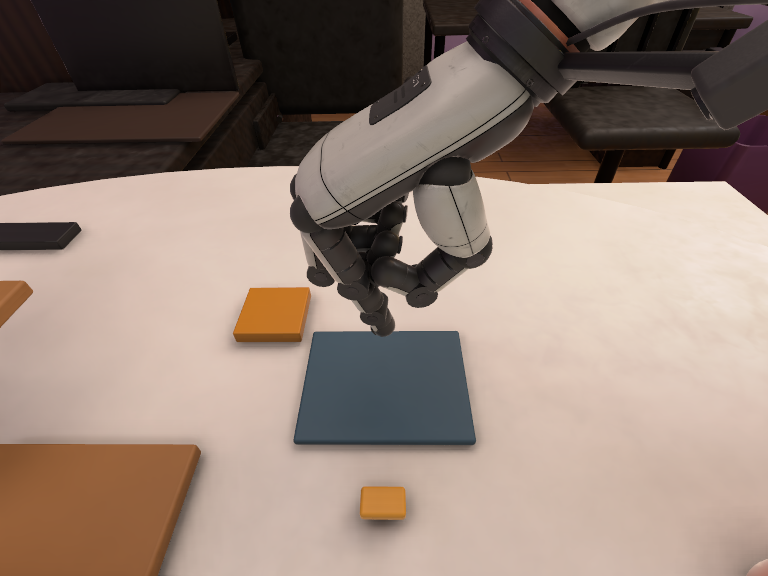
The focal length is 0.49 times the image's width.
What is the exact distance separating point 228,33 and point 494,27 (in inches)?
73.41

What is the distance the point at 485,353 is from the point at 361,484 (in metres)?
0.184

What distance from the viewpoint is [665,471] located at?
0.329m

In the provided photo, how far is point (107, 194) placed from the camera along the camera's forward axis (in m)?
0.686

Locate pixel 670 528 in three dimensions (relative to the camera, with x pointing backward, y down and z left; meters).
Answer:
(-0.299, 0.182, -0.217)

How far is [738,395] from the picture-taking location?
1.240 feet

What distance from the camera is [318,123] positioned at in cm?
154.6

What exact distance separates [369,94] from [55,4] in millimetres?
933

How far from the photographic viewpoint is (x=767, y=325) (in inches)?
17.32

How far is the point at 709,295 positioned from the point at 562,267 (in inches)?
6.61

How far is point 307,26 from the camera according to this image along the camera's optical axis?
1365mm

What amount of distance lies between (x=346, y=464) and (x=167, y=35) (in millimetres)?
1201

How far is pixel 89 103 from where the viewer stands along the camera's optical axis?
3.486 ft

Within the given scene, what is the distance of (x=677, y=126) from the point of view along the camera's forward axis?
1.374 metres

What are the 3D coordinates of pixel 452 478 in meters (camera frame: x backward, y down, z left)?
(-0.329, 0.159, -0.057)

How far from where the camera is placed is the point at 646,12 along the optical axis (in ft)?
0.504

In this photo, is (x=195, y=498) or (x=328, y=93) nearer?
(x=195, y=498)

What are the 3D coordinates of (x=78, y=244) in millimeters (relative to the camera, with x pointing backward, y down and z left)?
(-581, -64, 451)

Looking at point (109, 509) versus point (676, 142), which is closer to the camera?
point (109, 509)

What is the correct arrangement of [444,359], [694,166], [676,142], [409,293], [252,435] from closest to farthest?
[409,293], [252,435], [444,359], [676,142], [694,166]

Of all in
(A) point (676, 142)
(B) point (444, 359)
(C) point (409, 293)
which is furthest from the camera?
(A) point (676, 142)

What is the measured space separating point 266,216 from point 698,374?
58.7 centimetres

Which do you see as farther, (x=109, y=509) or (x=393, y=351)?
(x=393, y=351)
